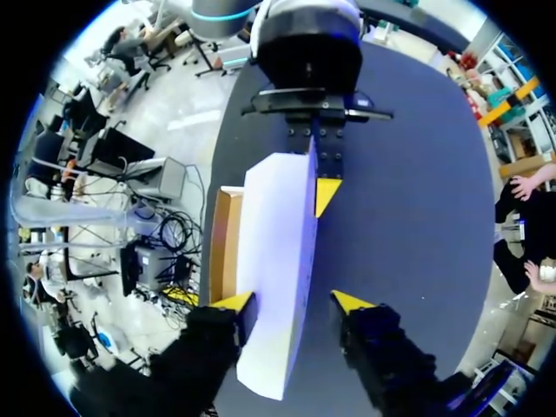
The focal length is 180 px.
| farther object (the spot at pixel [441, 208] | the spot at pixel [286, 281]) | The spot at pixel [441, 208] |
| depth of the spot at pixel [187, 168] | 102.0 centimeters |
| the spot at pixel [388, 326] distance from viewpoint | 6.3 centimeters |
